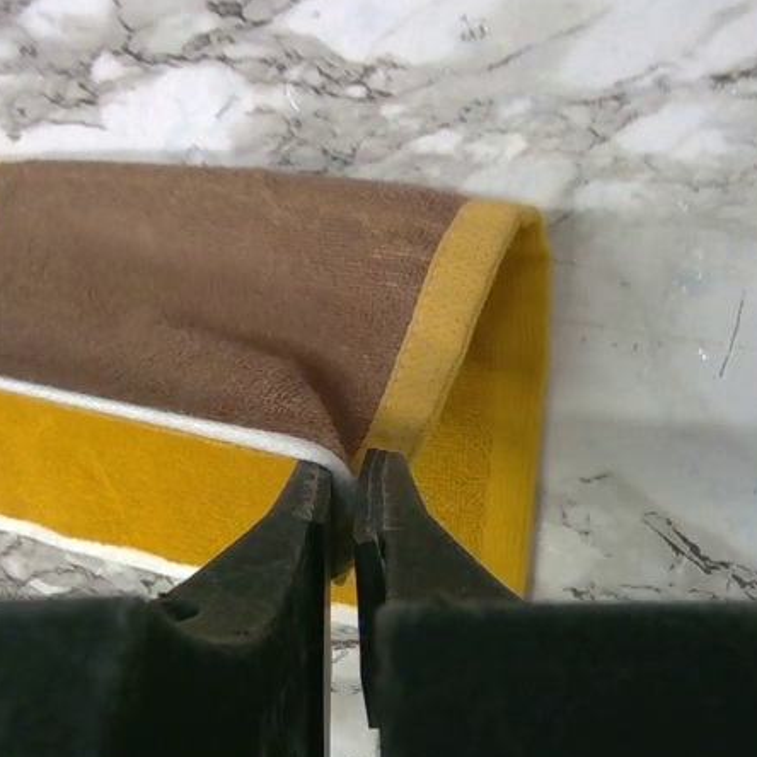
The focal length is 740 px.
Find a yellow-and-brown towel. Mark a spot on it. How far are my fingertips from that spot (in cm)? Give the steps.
Where the fingertips would meet: pixel (356, 464), depth: about 14.9 cm
Yellow-and-brown towel: pixel (36, 300), depth: about 23.5 cm
Forward = object depth - fingertip depth = 23.5 - 14.9 = 8.6 cm
Right of the fingertips: about -10.6 cm
Down from the fingertips: about -4.1 cm
Distance = sqrt(forward^2 + right^2 + down^2) = sqrt(8.6^2 + (-10.6)^2 + (-4.1)^2) = 14.3 cm
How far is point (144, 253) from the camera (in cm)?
22.8
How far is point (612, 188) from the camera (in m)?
0.18
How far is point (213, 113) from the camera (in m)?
0.23
